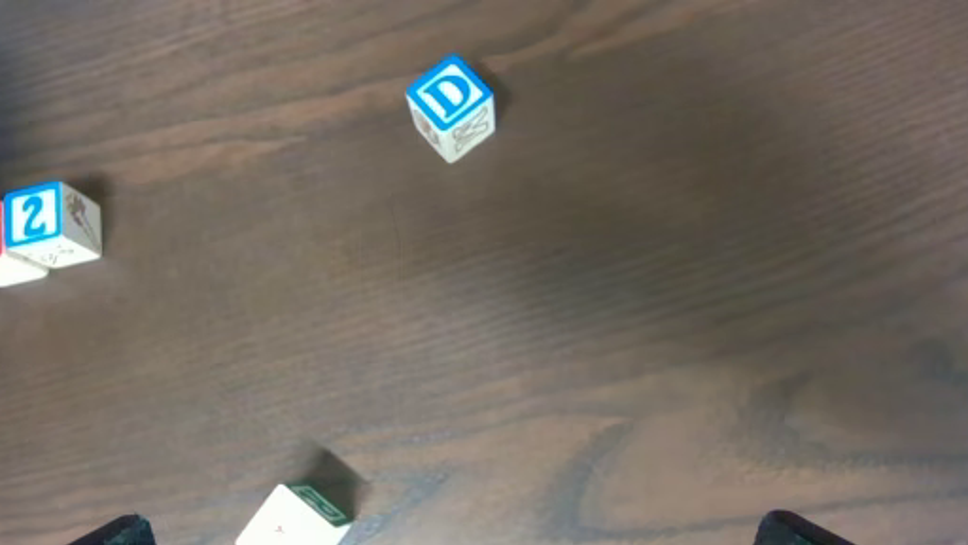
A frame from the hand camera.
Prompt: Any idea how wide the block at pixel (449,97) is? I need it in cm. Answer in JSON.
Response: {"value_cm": 3.4}

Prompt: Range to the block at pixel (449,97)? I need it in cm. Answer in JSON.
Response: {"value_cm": 27.6}

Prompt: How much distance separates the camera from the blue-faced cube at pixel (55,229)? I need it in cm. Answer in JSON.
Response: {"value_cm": 28.4}

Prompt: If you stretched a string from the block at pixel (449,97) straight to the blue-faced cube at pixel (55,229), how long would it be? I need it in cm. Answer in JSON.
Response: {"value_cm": 19.3}

